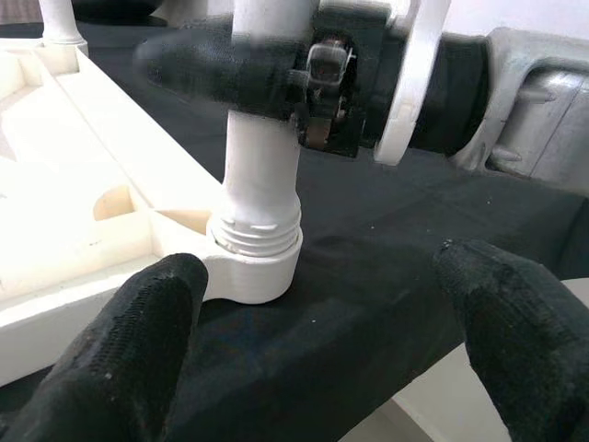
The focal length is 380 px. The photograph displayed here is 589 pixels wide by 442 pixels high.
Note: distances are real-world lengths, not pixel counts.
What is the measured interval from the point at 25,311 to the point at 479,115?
0.204 meters

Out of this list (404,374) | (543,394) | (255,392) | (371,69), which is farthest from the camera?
(404,374)

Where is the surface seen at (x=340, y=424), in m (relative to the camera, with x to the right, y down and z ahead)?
(0.027, 0.124, 0.229)

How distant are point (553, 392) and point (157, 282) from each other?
2.95 inches

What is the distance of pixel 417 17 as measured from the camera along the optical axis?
122 mm

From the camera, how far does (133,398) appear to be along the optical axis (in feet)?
0.201

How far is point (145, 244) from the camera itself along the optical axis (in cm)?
21.9

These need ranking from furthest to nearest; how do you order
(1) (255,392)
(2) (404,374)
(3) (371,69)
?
(2) (404,374) → (1) (255,392) → (3) (371,69)

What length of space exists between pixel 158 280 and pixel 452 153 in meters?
0.129

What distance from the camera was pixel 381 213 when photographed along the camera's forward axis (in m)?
0.339

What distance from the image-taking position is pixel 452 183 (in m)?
0.415

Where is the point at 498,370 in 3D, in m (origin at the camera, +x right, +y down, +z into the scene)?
(0.040, 0.030, 0.074)

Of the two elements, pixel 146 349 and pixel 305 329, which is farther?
pixel 305 329

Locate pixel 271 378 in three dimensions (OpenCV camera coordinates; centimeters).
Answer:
(-1.2, 8.0, 19.1)

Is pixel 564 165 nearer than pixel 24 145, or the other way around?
pixel 564 165

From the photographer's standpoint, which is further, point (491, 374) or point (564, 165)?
point (564, 165)

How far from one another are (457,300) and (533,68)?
9.1 centimetres

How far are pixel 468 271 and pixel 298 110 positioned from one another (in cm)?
8.9

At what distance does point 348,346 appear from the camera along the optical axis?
0.707ft

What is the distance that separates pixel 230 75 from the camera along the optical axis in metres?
0.139

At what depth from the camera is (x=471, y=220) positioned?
35.3 centimetres

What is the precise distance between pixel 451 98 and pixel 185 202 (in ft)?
0.555

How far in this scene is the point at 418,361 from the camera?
264 millimetres
